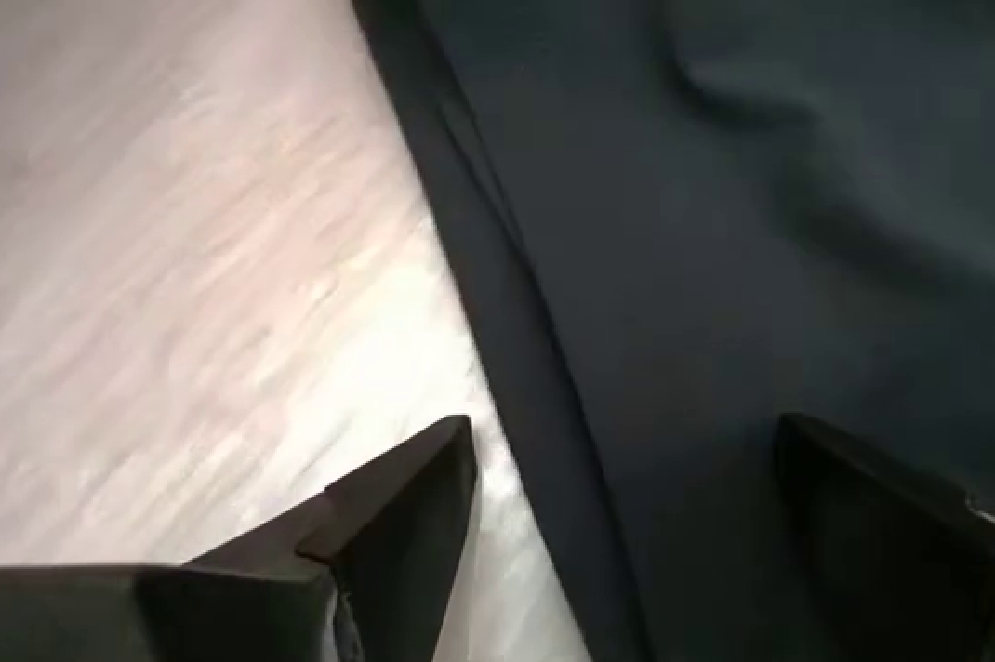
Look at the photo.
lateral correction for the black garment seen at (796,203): right
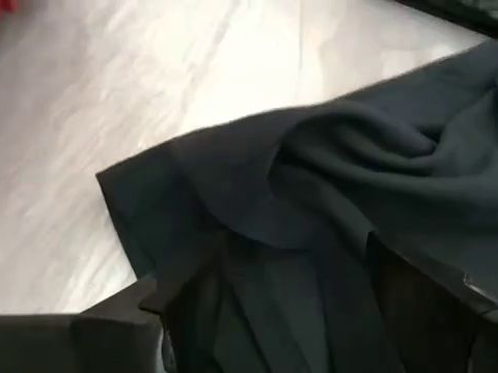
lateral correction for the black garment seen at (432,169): right
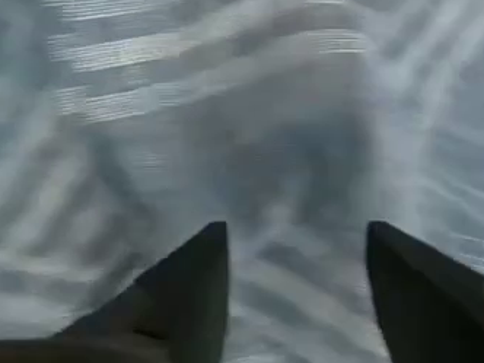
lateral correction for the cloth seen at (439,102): right
